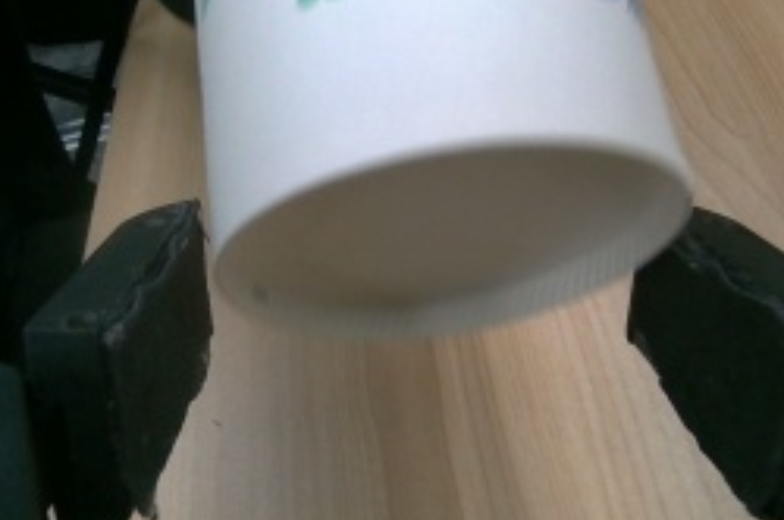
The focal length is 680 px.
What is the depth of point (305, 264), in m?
0.092
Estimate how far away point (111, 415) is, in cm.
6.7
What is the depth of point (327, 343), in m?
0.230
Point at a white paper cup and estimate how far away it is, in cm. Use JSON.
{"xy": [446, 161], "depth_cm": 7.4}
